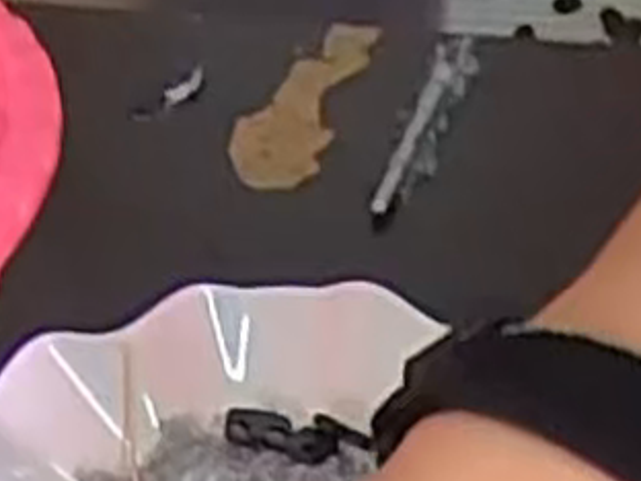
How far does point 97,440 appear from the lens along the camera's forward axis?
0.44 metres

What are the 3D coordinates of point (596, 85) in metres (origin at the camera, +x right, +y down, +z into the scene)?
(0.102, -0.057, 0.595)

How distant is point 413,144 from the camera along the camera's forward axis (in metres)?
0.57

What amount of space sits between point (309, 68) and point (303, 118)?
0.03 meters

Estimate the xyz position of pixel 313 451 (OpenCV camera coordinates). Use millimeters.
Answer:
(-2, 56, 426)

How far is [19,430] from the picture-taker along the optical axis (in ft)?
1.41

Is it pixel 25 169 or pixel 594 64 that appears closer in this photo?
pixel 25 169

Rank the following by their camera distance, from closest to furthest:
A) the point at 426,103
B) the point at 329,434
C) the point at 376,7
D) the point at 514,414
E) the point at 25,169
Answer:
the point at 514,414 → the point at 25,169 → the point at 329,434 → the point at 426,103 → the point at 376,7

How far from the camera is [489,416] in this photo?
9.59 inches

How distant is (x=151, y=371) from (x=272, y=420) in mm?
39

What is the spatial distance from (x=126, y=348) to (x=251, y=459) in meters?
0.05

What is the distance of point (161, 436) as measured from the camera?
431mm

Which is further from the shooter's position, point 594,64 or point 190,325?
point 594,64

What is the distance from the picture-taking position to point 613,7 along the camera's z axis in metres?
1.14

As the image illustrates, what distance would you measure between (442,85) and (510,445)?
372 millimetres

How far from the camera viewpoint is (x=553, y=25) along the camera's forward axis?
3.811 feet

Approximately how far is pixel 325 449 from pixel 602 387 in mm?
190

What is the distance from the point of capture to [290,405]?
0.43 m

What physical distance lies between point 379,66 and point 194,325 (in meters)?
0.20

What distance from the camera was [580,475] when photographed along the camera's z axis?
23.1 cm

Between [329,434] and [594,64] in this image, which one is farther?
[594,64]

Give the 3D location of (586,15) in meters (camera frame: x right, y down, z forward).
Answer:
(0.191, -0.162, 1.158)

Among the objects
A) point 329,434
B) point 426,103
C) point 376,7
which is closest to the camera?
point 329,434
